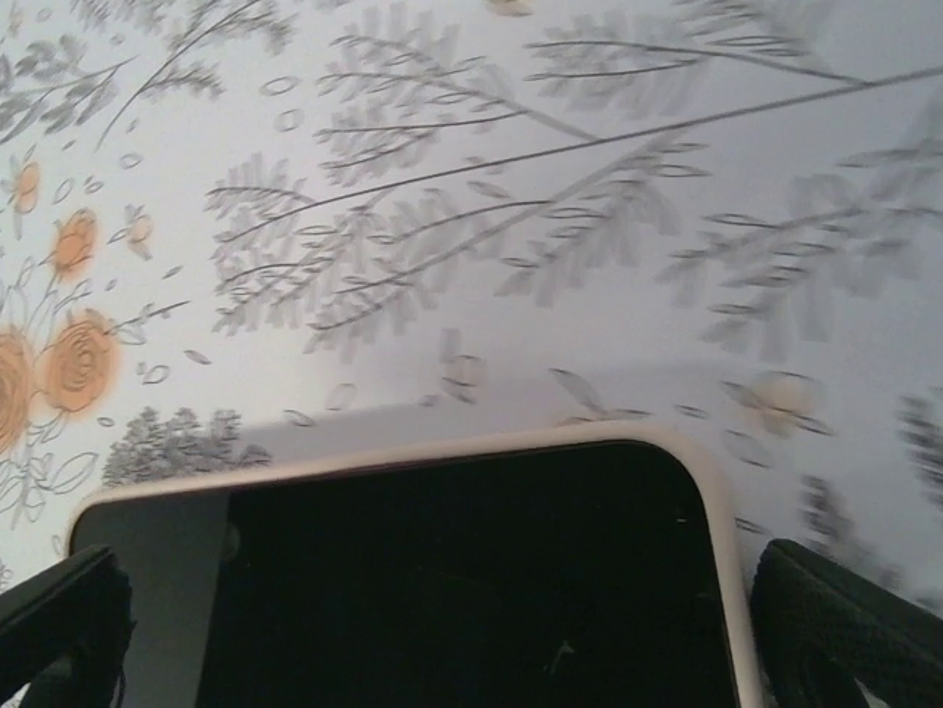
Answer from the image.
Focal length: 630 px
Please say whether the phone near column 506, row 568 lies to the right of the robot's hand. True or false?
True.

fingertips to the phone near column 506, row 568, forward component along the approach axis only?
About 1.2 centimeters.

